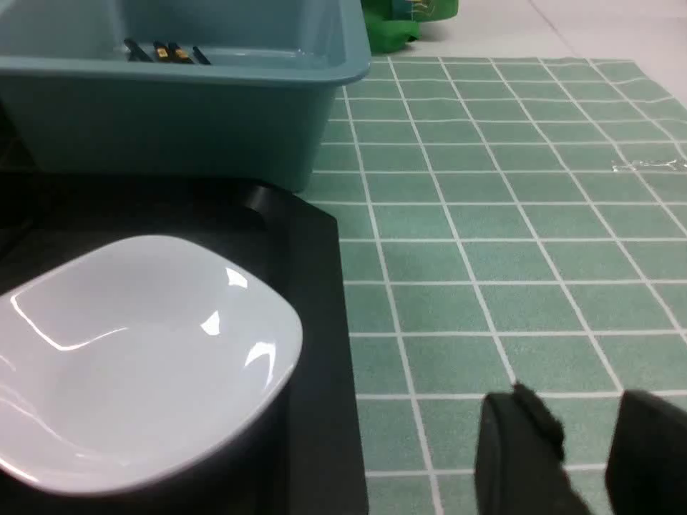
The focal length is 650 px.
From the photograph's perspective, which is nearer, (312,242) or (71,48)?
(312,242)

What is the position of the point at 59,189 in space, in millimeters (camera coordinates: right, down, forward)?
(-165, -39, 375)

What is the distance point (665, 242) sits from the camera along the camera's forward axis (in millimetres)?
387

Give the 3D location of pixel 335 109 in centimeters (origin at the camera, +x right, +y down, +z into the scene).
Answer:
(-0.7, -11.6, 51.4)

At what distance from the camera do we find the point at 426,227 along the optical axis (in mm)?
389

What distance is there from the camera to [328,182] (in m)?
0.42

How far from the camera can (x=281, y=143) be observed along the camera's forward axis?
37.6 cm

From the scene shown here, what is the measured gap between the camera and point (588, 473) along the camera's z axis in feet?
0.84

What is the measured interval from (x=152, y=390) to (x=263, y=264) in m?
0.10

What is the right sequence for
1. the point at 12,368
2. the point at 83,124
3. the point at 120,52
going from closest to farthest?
the point at 12,368 → the point at 83,124 → the point at 120,52

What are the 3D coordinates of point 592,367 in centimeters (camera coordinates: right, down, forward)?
(11.5, 5.1, 30.2)

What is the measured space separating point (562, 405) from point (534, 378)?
18mm

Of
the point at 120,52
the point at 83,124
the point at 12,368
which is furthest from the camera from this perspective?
the point at 120,52

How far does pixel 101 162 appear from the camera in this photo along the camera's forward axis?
1.272 feet

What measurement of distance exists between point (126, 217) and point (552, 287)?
0.793 ft

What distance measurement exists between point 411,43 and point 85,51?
302 millimetres

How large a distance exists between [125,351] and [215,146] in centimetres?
14.3

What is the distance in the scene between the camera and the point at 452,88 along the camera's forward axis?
0.56m

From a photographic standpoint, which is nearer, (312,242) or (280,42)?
(312,242)

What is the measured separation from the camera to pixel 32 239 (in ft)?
1.16

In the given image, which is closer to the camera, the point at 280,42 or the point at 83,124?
the point at 83,124

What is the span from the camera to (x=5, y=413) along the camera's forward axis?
0.23 m

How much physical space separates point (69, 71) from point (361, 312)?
188mm
